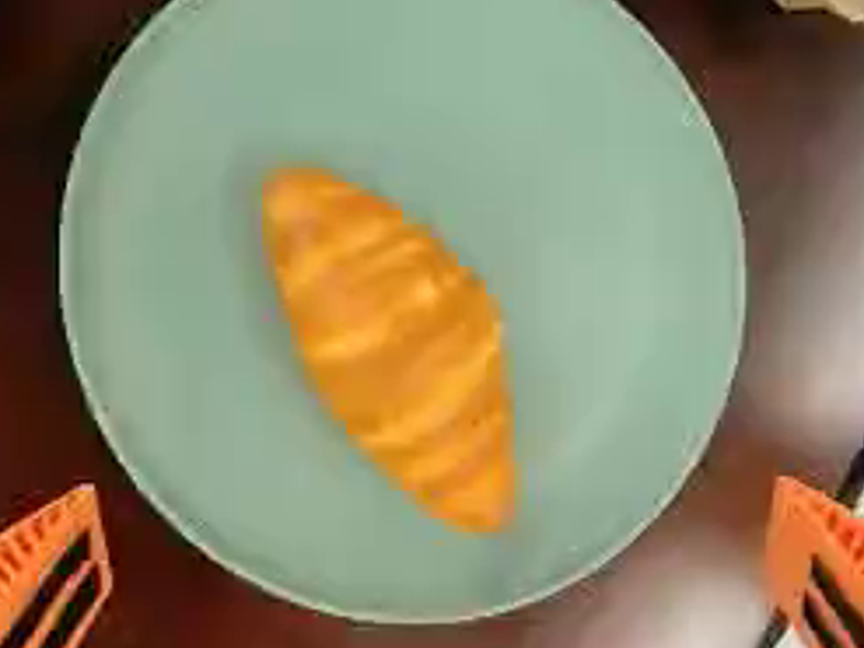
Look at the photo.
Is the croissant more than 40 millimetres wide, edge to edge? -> yes
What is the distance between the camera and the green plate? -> approx. 332 millimetres
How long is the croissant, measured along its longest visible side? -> approx. 119 millimetres
